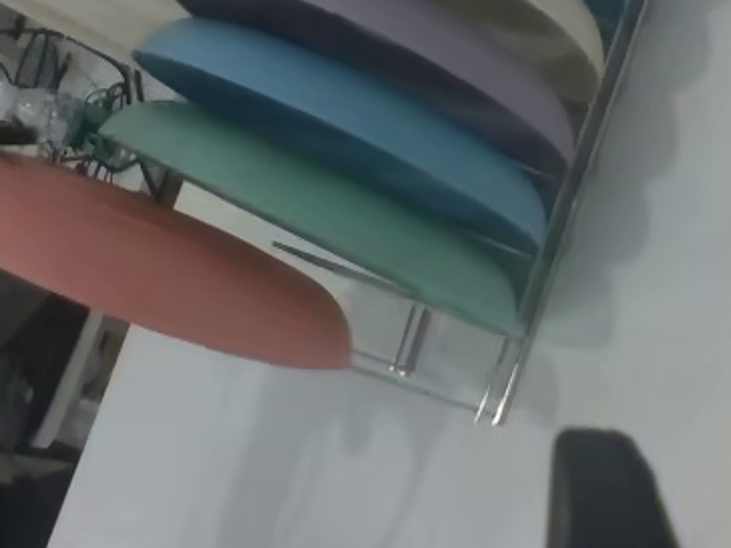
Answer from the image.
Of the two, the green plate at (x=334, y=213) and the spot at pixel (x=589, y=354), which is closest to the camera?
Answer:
That's the green plate at (x=334, y=213).
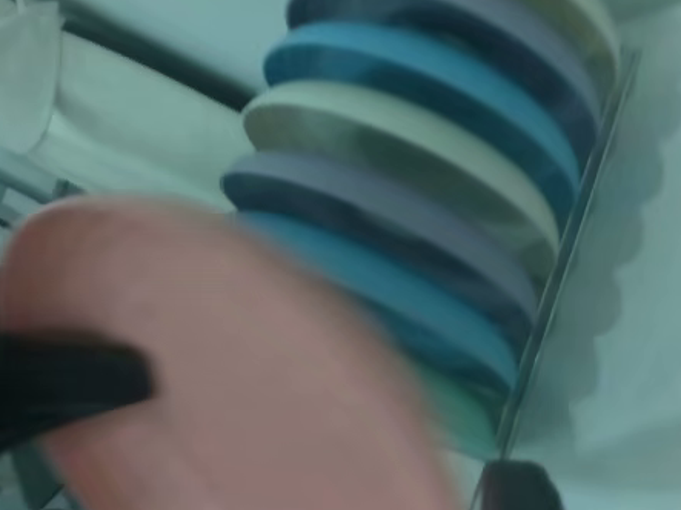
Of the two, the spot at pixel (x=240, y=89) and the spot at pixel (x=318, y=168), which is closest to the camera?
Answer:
That's the spot at pixel (x=318, y=168).
